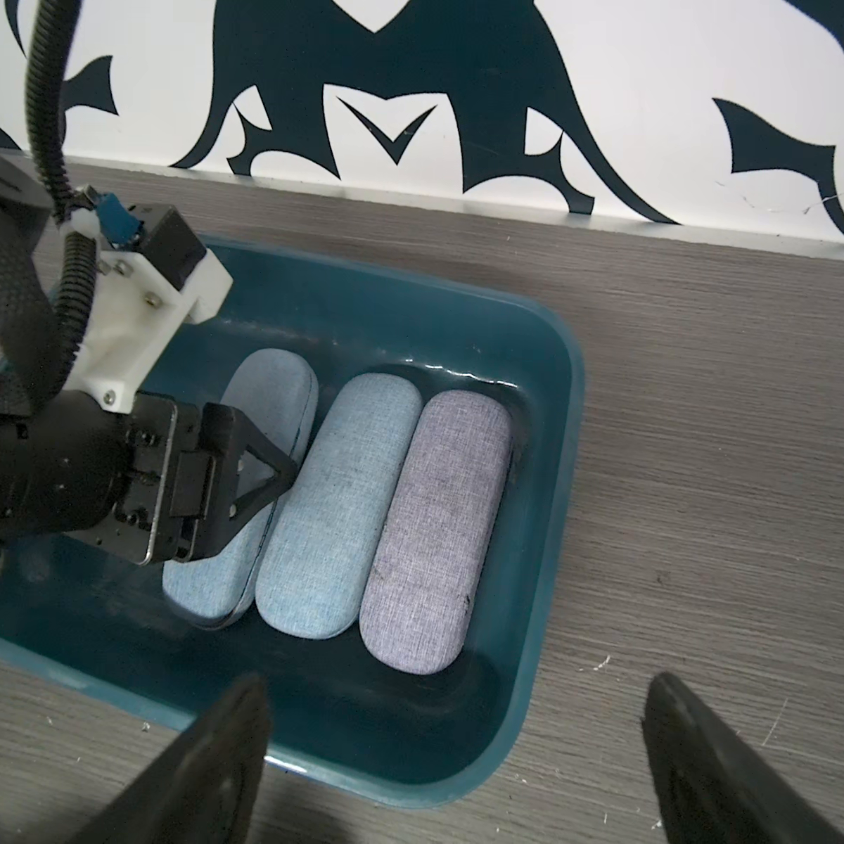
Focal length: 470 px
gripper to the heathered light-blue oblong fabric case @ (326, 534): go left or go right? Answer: left
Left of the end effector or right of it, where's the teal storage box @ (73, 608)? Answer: left
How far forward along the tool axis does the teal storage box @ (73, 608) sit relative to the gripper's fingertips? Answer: 5.8 inches
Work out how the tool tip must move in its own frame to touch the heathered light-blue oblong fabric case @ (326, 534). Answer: left: 3.1 inches, then down: 3.2 inches, then forward: 5.8 inches
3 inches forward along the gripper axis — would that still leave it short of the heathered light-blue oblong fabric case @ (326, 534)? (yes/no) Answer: yes
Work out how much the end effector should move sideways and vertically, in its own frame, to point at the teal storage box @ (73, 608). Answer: left: 9.5 inches, then down: 5.3 inches
